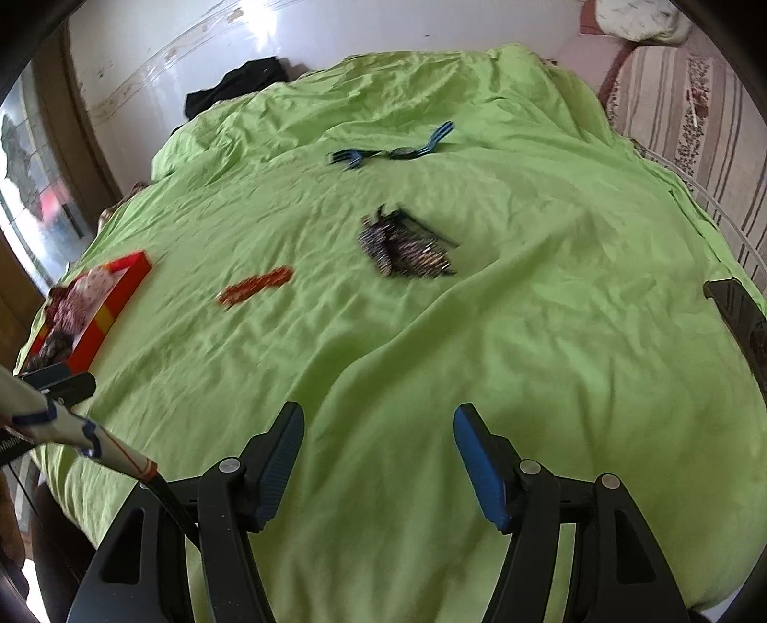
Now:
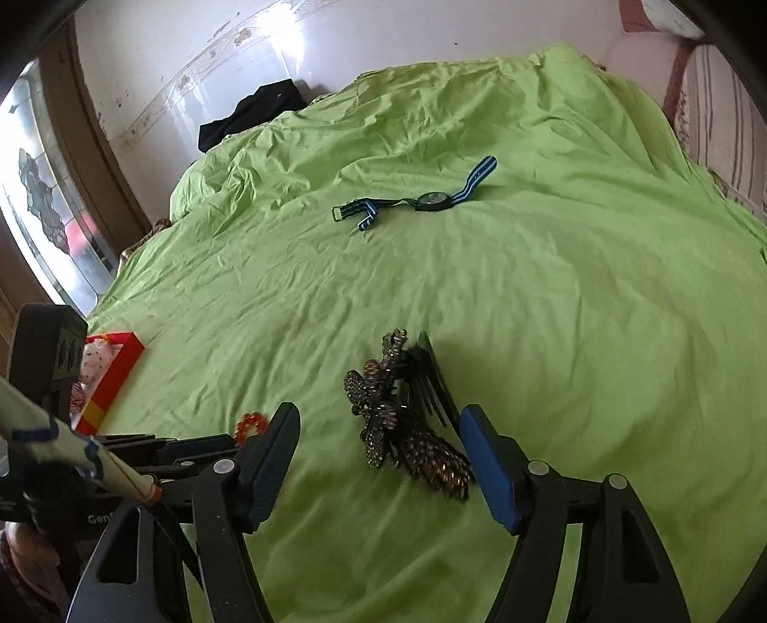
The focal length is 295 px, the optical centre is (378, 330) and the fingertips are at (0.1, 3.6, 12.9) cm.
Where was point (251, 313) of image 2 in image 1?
[270, 217]
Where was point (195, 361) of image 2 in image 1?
[220, 253]
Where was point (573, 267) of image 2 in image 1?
[507, 183]
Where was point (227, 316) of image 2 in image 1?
[246, 222]
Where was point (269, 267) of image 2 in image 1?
[276, 193]
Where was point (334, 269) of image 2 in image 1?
[335, 188]
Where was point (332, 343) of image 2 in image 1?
[343, 224]
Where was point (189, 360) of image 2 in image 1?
[213, 253]
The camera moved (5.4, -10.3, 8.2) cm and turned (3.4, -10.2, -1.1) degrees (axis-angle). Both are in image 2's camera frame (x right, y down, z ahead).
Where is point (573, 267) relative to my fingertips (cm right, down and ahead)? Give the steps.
In image 1: (507, 183)
Lens distortion: too large to triangulate
Depth by eye ≈ 18.8 cm
Right of the camera ≈ 15.1 cm
Down from the camera ≈ -4.9 cm
From the fingertips = (right, down, depth) − fingertips = (15.1, -4.9, 18.8) − (0.1, 3.6, 12.9) = (15.0, -8.5, 5.9) cm
Between the fingers? no
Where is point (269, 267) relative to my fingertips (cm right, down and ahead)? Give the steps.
In image 1: (276, 193)
Lens distortion: too large to triangulate
Depth by eye ≈ 32.6 cm
Right of the camera ≈ -12.9 cm
Down from the camera ≈ -7.4 cm
From the fingertips = (right, down, depth) − fingertips = (-12.9, -7.4, 32.6) − (0.1, 3.6, 12.9) = (-13.0, -11.0, 19.7) cm
Between the fingers? no
